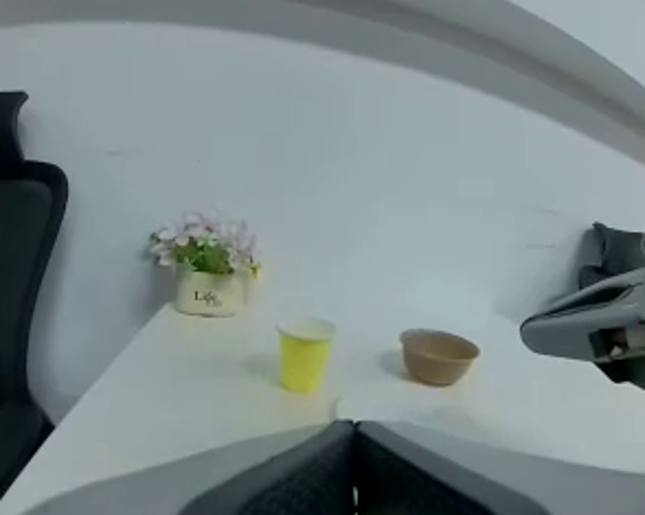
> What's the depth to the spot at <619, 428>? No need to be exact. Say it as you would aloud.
Twenty-nine centimetres.
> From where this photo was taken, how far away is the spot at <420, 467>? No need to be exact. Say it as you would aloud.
Seven centimetres.
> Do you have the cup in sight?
Yes.
